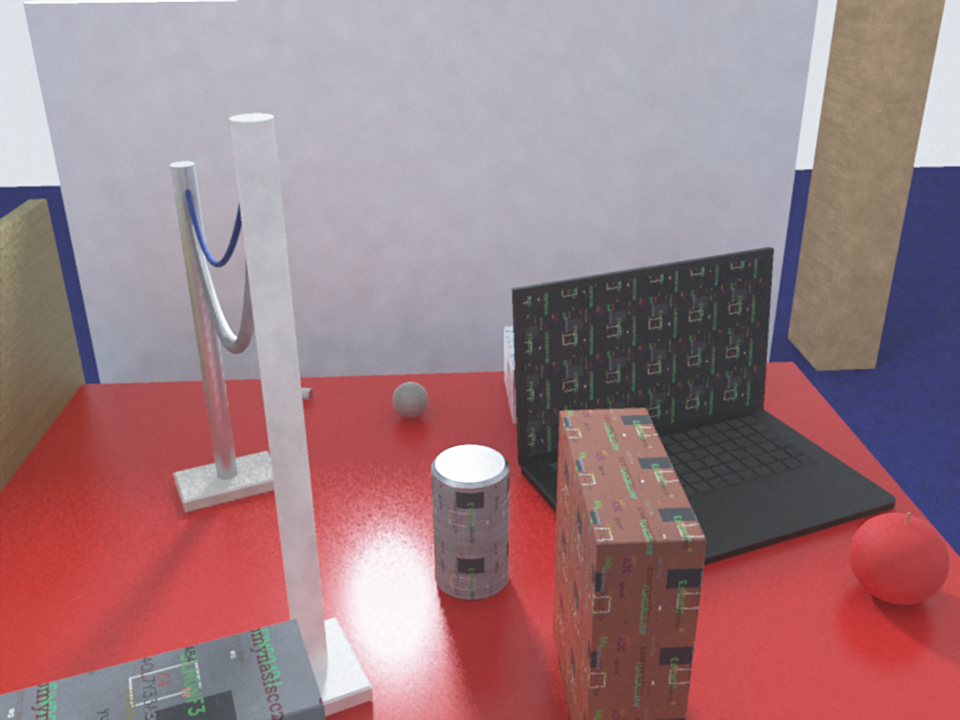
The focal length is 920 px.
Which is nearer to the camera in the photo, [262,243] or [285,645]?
[285,645]

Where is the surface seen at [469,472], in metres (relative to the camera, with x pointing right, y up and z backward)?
(-0.009, -0.093, -0.760)

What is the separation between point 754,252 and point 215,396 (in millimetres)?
595

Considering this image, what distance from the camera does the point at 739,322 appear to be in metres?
1.04

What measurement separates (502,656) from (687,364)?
0.43m

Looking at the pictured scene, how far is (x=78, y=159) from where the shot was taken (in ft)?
3.86

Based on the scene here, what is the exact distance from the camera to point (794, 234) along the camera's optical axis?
13.796 ft

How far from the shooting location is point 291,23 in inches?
44.21

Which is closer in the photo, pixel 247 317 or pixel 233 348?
pixel 247 317

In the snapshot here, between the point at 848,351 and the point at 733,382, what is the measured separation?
79.46 inches

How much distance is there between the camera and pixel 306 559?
65.8 cm

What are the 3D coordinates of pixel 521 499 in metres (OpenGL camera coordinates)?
(0.042, -0.143, -0.941)

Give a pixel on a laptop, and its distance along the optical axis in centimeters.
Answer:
[689, 391], 103.8 centimeters

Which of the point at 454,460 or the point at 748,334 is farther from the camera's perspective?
the point at 748,334

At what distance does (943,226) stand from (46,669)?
14.592 ft

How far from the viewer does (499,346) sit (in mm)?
1321

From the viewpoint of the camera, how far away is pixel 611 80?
117.2cm

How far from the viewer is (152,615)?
0.79 meters

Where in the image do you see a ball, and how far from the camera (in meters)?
(410,400), 1.075 meters
